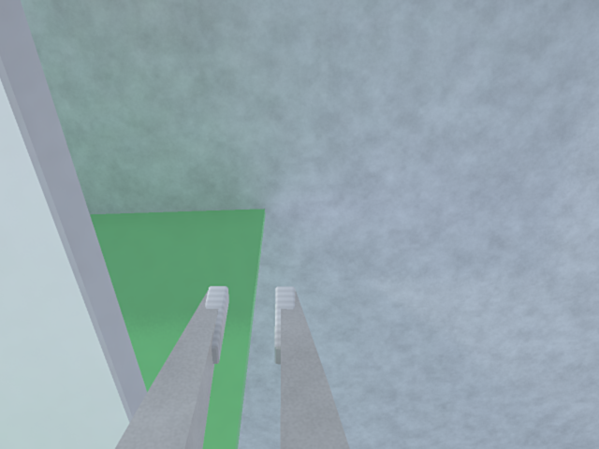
closest to lens, the point at (x=493, y=382) or the point at (x=384, y=236): point at (x=384, y=236)
foreground pick, the point at (x=355, y=67) vs the point at (x=402, y=221): point at (x=355, y=67)
sensor-to-point at (x=443, y=423) distance (meters): 1.63
less depth (the point at (x=564, y=366) vs the point at (x=255, y=9)): point at (x=255, y=9)
